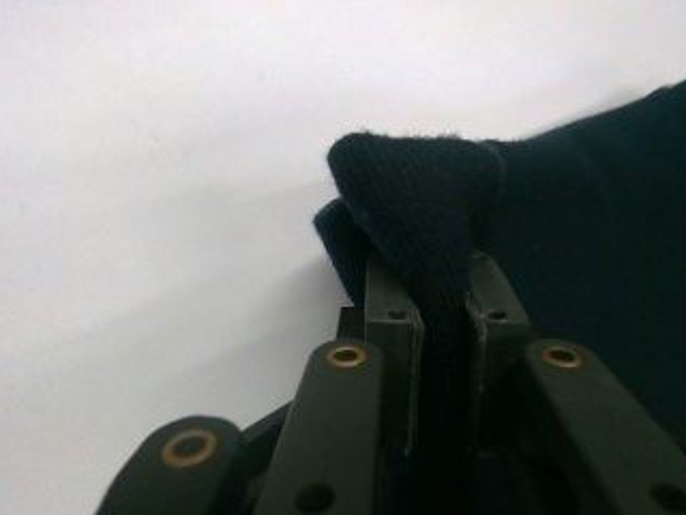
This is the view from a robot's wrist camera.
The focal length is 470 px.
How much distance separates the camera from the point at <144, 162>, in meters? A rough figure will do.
0.15 meters
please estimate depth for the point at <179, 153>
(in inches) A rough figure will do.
6 inches
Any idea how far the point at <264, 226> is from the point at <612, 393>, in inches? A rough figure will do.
4 inches
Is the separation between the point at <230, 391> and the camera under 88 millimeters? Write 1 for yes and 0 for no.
0
